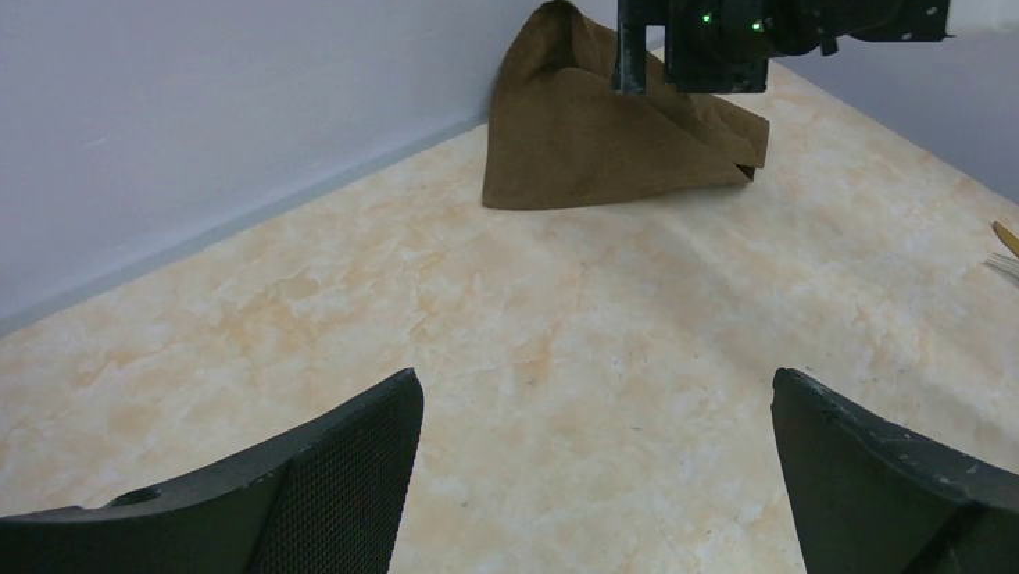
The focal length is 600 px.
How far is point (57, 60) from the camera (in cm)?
36.8
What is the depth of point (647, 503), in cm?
40.1
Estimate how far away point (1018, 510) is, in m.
0.065
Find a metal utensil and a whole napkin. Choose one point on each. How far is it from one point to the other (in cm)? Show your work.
Metal utensil: pixel (1009, 266), depth ≈ 59.6 cm
Whole napkin: pixel (593, 146), depth ≈ 57.2 cm
Difference in the image plane ≈ 43.2 cm
Depth difference = 59.6 − 57.2 = 2.4 cm
Distance = √(difference in the image plane² + depth difference²) = √(43.2² + 2.4²) = 43.3 cm
